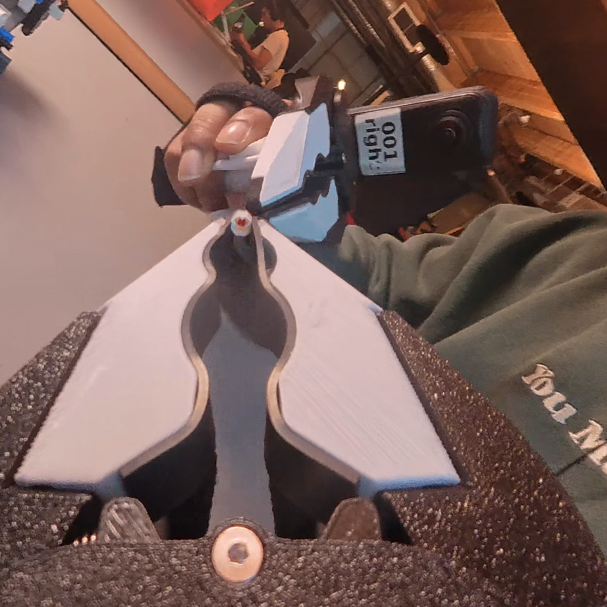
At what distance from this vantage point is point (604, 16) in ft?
11.396

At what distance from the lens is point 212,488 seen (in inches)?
9.21

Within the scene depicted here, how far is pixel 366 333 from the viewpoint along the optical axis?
94mm

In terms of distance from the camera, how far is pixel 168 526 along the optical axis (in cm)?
19.6

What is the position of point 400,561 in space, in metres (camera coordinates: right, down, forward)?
(0.011, 0.029, 0.056)

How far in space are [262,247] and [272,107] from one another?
0.439 feet

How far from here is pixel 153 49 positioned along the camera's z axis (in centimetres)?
62.7

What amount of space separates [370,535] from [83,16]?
0.694 metres

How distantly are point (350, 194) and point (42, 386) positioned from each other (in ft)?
0.732

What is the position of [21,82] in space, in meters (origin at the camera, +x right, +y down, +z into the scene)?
(-0.227, -0.179, 0.322)

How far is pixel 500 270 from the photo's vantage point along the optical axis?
0.382 metres

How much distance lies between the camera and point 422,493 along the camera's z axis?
0.068 m

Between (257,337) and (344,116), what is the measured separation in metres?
0.195

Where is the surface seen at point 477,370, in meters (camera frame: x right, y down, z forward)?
(0.117, 0.044, 0.328)

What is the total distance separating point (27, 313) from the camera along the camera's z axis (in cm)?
19.9

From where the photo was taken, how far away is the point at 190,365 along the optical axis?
3.22 inches
